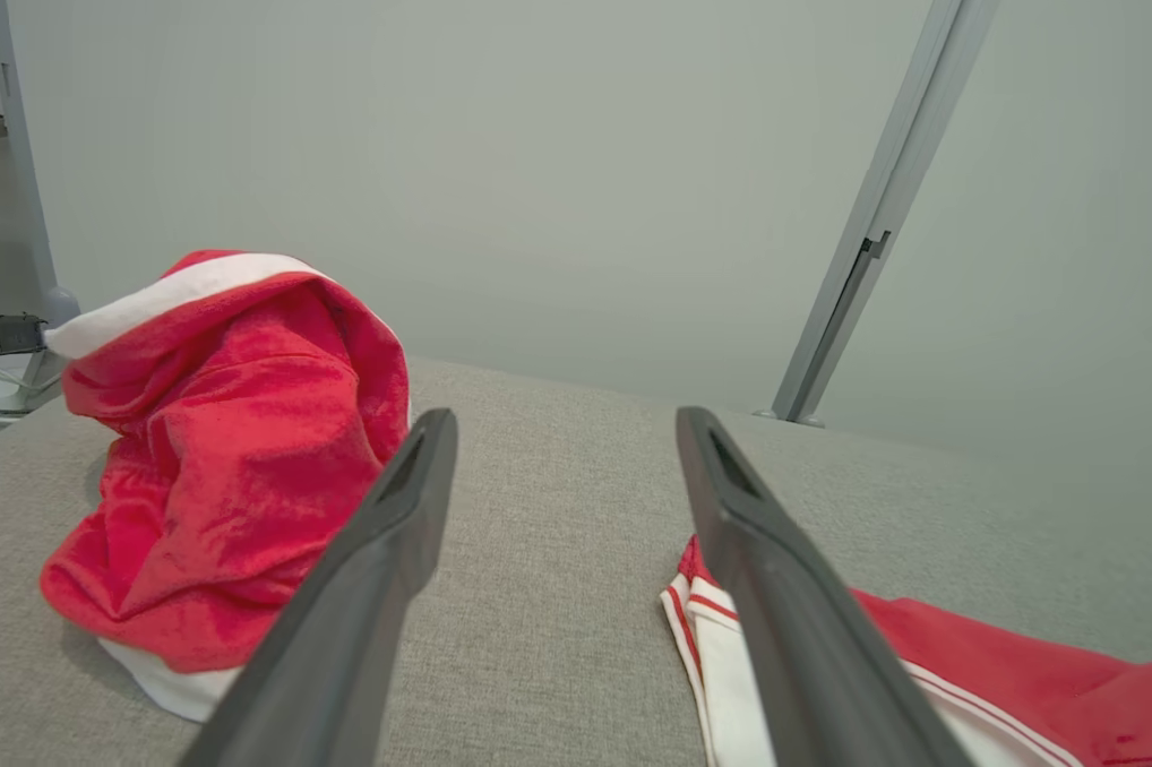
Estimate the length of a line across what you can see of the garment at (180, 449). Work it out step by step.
True size ≈ 14.1 cm
Endpoints: (62, 614), (311, 268)
Apparent size = sqrt((311 - 62)^2 + (614 - 268)^2) = 426 px
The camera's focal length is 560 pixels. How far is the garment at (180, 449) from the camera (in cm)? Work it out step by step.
Distance from the camera = focal length * true size / apparent size = 560 * 14.1 / 426 = 18.5 cm
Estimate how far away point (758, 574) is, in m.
0.07
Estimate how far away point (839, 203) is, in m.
0.65
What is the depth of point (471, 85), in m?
0.59
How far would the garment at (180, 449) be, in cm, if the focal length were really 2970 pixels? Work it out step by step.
Distance from the camera = focal length * true size / apparent size = 2970 * 14.1 / 426 = 98.3 cm
